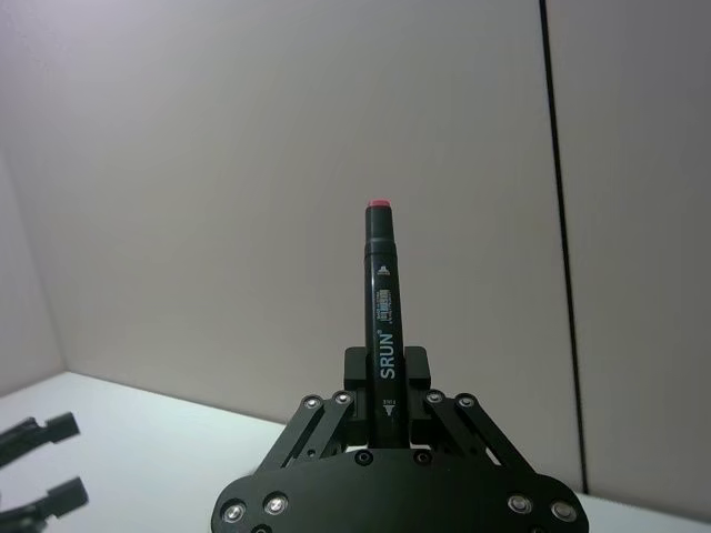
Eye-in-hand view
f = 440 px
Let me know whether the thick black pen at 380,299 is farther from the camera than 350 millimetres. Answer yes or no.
no
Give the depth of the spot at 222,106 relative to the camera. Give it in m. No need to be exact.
0.48 metres
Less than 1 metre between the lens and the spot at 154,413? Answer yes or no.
yes
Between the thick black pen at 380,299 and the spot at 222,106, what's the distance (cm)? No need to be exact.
40 centimetres
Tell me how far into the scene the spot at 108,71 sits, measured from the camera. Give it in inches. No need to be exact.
23 inches
